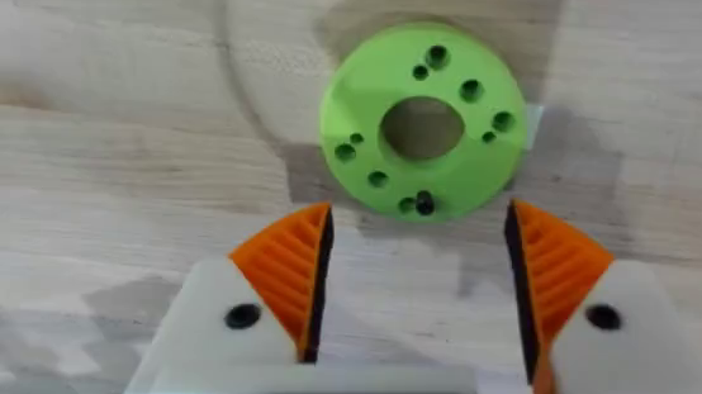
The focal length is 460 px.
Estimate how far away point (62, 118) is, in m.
0.222
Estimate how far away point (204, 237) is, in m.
0.255
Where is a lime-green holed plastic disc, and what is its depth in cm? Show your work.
Position in the image: (421, 61)
Opposite edges: (334, 78), (515, 169)
Apparent size = sqrt((515 - 334)**2 + (169 - 78)**2) = 203 px
Physical size ~ 8.7 cm
Depth = focal length * physical size / apparent size = 460 * 8.7 / 203 = 19.7 cm
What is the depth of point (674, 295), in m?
0.266
